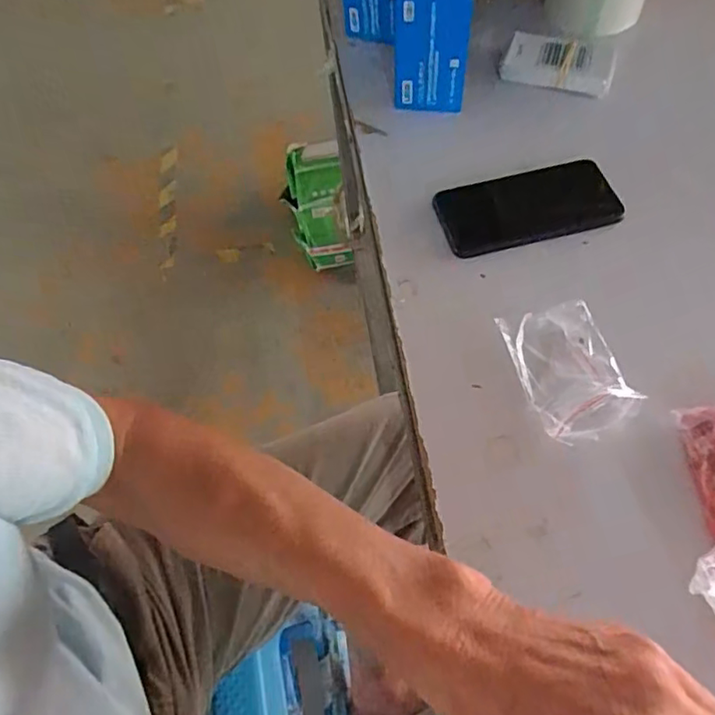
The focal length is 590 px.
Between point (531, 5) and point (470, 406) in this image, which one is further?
point (531, 5)

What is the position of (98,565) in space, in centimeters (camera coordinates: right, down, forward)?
(-20.8, 16.7, 47.6)

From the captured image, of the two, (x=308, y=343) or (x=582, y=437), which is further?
(x=308, y=343)

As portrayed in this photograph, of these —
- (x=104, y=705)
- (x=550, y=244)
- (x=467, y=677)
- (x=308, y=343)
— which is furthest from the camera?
(x=308, y=343)

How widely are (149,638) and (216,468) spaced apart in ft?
0.76

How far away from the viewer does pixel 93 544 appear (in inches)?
19.16

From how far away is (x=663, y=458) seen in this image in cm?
41.5

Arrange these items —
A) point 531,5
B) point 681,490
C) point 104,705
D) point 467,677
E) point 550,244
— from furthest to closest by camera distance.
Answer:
point 531,5, point 550,244, point 681,490, point 104,705, point 467,677

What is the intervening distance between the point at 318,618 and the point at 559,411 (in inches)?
24.06

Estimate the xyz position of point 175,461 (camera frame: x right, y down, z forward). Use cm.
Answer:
(-10.4, 5.9, 33.7)

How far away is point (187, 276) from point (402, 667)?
162.2 cm

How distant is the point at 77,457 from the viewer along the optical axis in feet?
1.01

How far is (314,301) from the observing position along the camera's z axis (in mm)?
1605

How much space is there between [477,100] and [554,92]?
8.0cm

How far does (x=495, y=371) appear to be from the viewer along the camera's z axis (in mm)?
459

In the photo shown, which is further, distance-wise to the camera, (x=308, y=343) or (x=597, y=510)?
(x=308, y=343)

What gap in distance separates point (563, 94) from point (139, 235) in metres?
1.47

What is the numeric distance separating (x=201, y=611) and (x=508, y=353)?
13.81 inches

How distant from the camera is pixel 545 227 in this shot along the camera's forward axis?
1.736ft

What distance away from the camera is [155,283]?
1.82 metres

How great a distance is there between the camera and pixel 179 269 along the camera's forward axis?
5.735ft

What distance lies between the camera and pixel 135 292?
1.88m

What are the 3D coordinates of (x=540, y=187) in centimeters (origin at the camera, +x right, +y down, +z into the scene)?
(16.8, -15.6, 54.1)
